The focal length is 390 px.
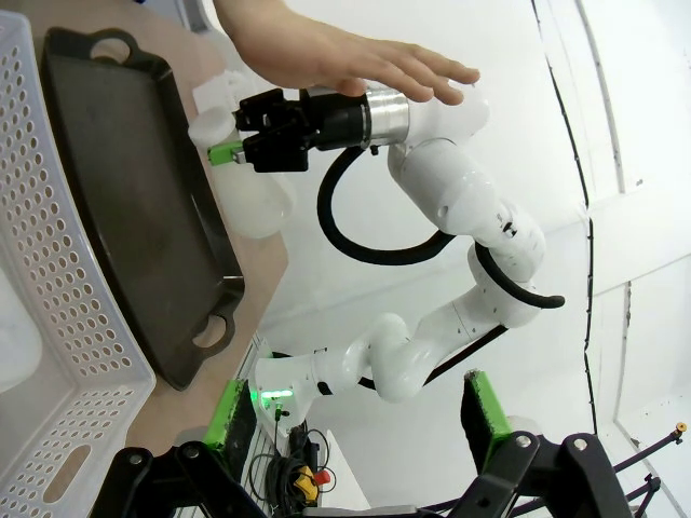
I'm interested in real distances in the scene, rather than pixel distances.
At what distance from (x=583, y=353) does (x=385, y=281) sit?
3.323ft

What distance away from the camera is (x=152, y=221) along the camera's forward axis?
18.21 inches

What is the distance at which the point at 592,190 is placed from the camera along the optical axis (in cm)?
123.1

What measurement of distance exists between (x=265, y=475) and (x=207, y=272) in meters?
0.409

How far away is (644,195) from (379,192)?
1.089 meters

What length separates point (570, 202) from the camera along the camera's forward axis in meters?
1.255

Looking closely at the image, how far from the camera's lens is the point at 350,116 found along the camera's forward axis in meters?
0.375

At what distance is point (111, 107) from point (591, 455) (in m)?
0.522

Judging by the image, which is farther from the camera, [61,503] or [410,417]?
[410,417]

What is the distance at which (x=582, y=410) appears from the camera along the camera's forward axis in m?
1.615

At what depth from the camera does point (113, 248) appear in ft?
1.235

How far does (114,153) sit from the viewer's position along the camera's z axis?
1.304ft

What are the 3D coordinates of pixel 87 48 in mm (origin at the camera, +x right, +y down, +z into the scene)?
(-280, -247, 327)

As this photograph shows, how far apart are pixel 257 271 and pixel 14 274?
565 mm

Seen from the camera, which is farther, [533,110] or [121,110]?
[533,110]

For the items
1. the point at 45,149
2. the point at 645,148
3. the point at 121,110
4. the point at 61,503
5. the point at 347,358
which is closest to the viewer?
the point at 61,503

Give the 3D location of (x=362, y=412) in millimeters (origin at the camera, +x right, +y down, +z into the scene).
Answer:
(101, 585, 1502)

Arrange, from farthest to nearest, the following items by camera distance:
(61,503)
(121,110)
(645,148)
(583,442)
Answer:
1. (645,148)
2. (121,110)
3. (61,503)
4. (583,442)

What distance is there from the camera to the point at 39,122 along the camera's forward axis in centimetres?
20.1

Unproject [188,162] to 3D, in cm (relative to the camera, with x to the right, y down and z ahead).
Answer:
(-22.6, -16.0, 55.2)

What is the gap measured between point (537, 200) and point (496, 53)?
532mm

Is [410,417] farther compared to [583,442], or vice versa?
[410,417]

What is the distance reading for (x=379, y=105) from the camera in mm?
375
